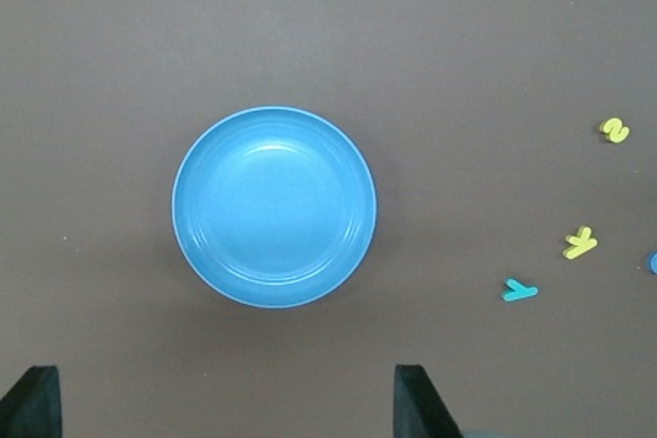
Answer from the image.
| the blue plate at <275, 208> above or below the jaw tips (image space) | above |
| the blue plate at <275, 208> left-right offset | right by 2.0 centimeters |
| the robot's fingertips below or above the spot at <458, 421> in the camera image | above |
